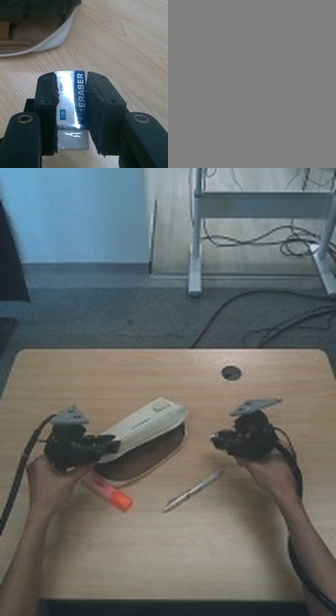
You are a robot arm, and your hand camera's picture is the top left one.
Of the surface at (20, 110) and the eraser at (75, 99), the more remote from the camera is the surface at (20, 110).
The actual distance between the eraser at (75, 99) and the surface at (52, 22) is close to 13 centimetres.
Relative to the camera, the surface at (64, 158) sits at a depth of 14 centimetres.
Between the surface at (53, 69) and the surface at (83, 164), the nearer to the camera turns out to be the surface at (83, 164).
From the lens, the surface at (151, 113) is about 16 centimetres away.
The surface at (83, 164) and the surface at (53, 69) are 9 centimetres apart.
The camera sees the surface at (52, 22) at a depth of 20 centimetres.
The estimated depth of the surface at (82, 52) from the camera is 19 centimetres.
